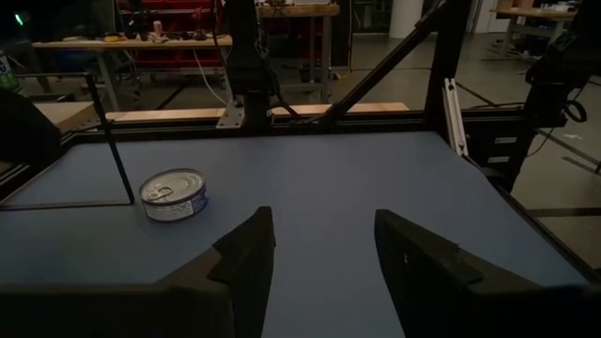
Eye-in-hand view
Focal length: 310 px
I want to know how far the surface at (341, 290) is from the camera. Answer in millimetres.
I'd say 299 mm.
Is the surface at (486, 192) farther from the camera than the surface at (254, 230), or is it the other way around?
Probably the surface at (486, 192).
Is the surface at (63, 106) out past 660 mm from the camera?
no
Looking at this photo, what's the depth of the surface at (50, 207)? Answer in millimetres.
422 mm from the camera.
What's the depth to the surface at (99, 303)? Answer in millimetres.
I'd say 35 mm.
